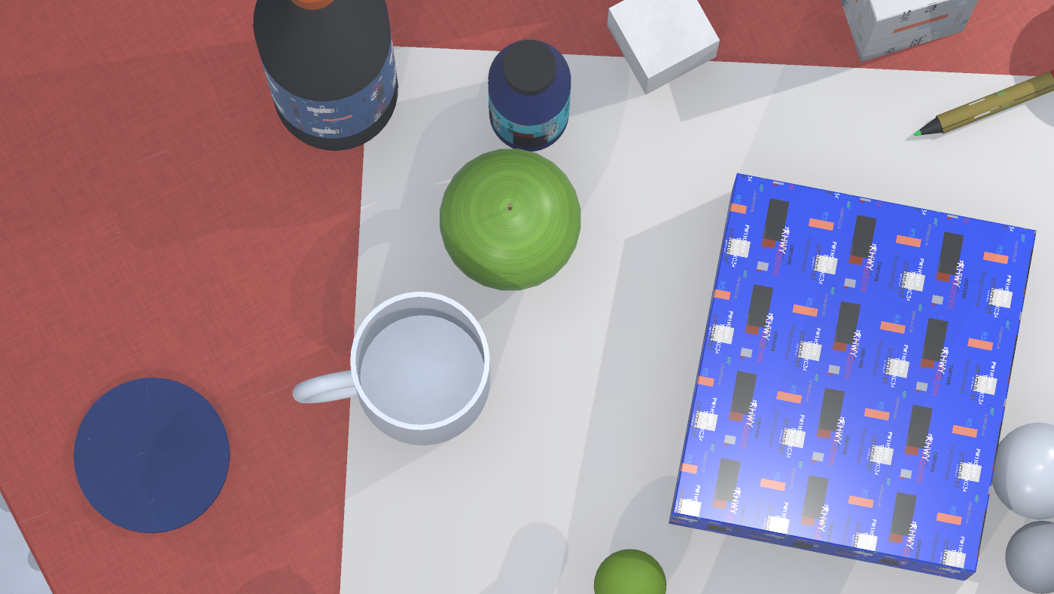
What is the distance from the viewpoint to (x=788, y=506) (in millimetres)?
2407

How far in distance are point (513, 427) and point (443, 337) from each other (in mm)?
68

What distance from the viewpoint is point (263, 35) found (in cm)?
230.9

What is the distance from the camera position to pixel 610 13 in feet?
8.09

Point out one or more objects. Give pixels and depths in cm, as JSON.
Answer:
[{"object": "ball", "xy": [1032, 557], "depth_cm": 242.4}, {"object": "block", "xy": [662, 38], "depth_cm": 246.2}]

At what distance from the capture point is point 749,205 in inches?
95.81

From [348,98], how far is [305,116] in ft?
0.19

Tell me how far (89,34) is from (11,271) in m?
0.15

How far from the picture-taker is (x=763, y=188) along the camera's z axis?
95.87 inches

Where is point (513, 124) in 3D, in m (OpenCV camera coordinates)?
(-0.008, -0.100, 2.427)

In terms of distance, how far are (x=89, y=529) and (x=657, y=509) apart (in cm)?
33.8

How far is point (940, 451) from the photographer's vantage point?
7.913ft

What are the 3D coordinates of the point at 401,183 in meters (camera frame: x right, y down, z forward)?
(-0.075, -0.068, 2.498)

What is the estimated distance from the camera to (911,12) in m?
2.40

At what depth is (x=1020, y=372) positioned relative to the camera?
97.70 inches
